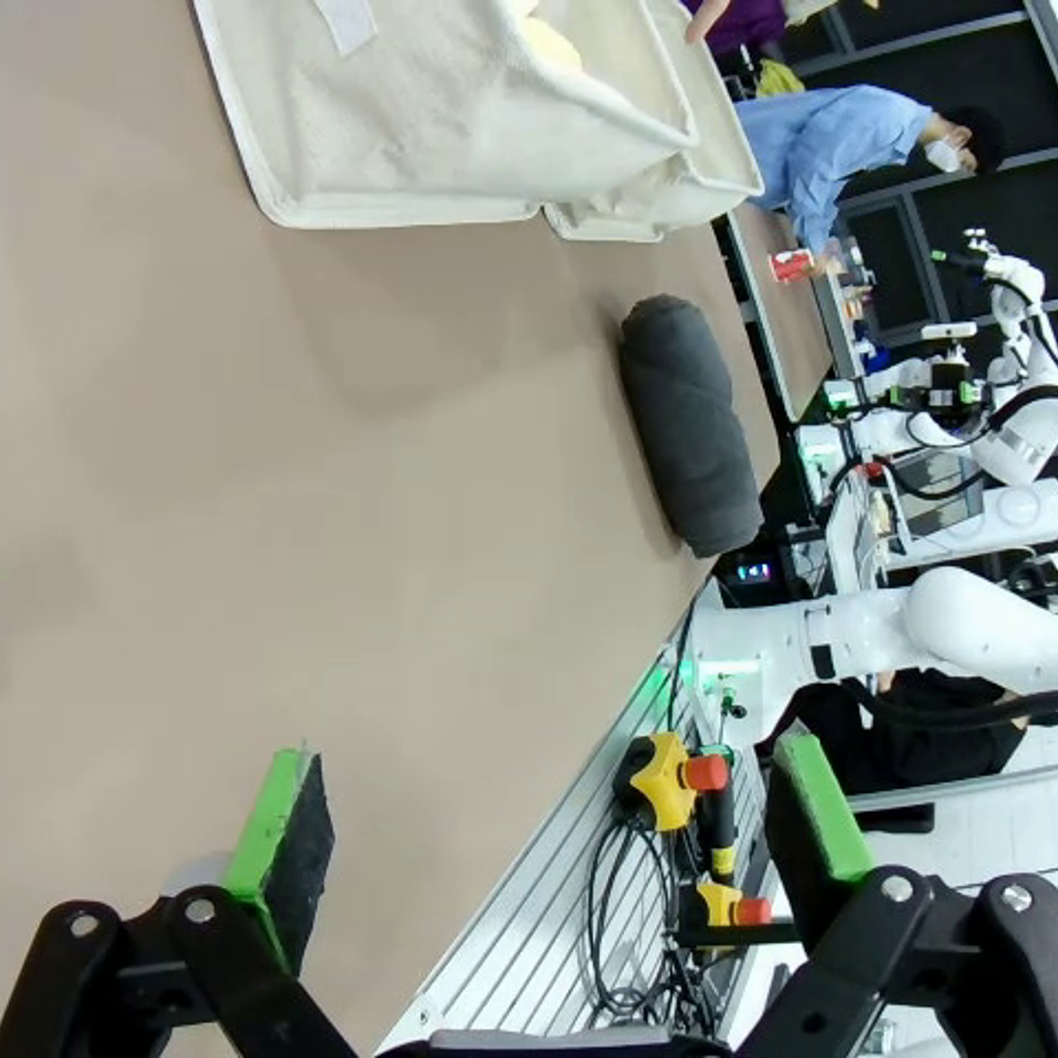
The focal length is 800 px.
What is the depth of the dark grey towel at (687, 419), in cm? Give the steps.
Actual span ≈ 21.0 cm
Edge pixels: (651, 298), (727, 549)
Apparent span = √((727 - 651)² + (549 - 298)²) = 262 px
Depth = focal length · actual span / apparent span = 800 · 21.0 / 262 = 64.1 cm
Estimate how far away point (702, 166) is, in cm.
74.7
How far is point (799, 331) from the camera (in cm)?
230.1
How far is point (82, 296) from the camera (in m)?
0.230
